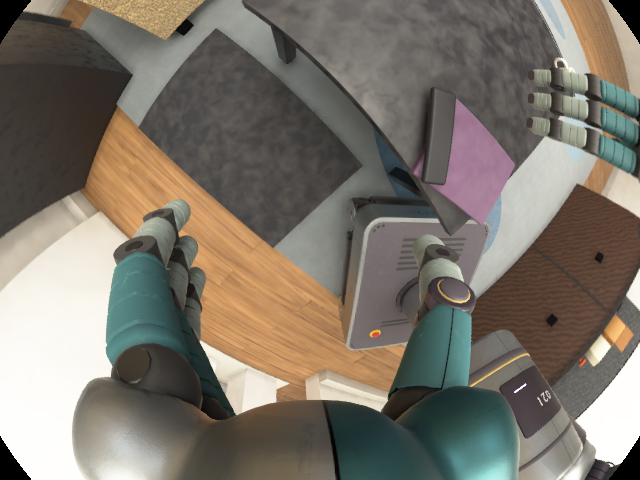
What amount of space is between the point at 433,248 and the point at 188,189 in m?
0.936

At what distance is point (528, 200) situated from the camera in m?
0.971

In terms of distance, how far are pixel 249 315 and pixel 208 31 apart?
136.3 cm

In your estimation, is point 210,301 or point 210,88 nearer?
point 210,88

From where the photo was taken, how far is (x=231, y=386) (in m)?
1.372

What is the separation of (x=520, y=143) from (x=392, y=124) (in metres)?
0.413

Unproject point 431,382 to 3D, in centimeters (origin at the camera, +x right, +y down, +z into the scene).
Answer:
(4.5, 5.8, 7.1)

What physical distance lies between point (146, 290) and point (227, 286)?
109.3 centimetres

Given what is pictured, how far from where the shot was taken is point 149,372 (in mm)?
39

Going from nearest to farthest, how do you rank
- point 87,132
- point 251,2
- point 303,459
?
point 303,459
point 251,2
point 87,132

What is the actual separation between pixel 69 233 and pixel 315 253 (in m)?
1.187

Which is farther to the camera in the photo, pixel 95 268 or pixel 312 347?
pixel 312 347

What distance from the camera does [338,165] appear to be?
810mm

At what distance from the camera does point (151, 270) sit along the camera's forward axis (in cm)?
8.1

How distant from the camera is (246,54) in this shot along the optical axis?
578 mm

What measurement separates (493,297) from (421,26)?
156.4cm

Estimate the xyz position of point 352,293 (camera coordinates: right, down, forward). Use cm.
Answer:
(11.7, 19.2, 79.3)

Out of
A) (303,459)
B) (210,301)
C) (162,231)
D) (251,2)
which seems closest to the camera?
(303,459)

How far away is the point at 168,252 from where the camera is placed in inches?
4.69

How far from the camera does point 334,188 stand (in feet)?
2.791

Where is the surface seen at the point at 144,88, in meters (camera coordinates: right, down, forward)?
(-0.707, -0.610, 0.567)

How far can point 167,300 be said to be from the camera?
0.074m

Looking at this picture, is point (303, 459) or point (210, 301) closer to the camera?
point (303, 459)
